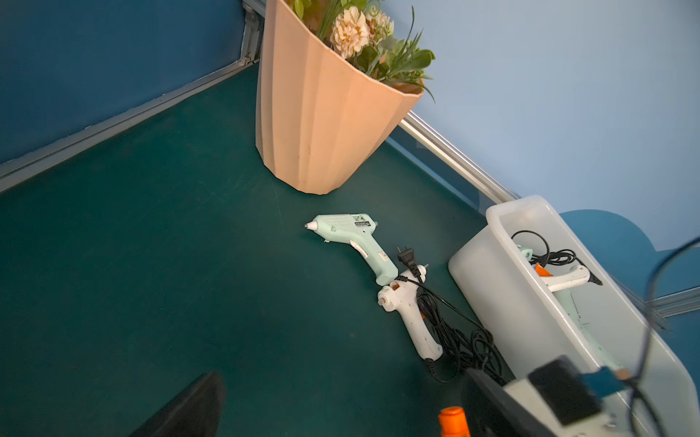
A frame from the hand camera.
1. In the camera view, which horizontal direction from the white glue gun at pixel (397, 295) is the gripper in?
Left.
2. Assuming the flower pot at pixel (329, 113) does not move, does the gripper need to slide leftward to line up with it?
Yes.
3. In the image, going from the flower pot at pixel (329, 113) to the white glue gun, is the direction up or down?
Down.
